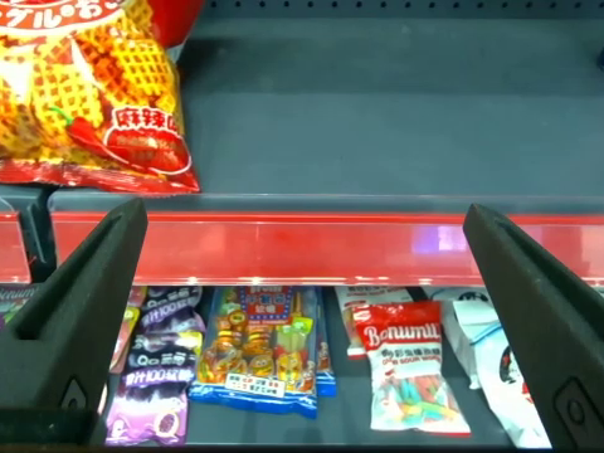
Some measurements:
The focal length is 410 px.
| the surface at column 261, row 297 distance from viewpoint (cm) | 58 |
| distance camera to the surface at column 395, row 417 (cm) | 50 |
| distance between the surface at column 395, row 417 and the surface at column 302, row 346 (cm) | 14 |
| est. distance the surface at column 261, row 297 to the surface at column 139, row 324 (cm) | 18 |
| sensor-to-surface at column 139, row 324 distance (cm) | 59 |
| viewer distance to the surface at column 409, row 72 (cm) | 33 |
| the surface at column 154, row 122 distance from the surface at column 462, row 206 (cm) | 16 |
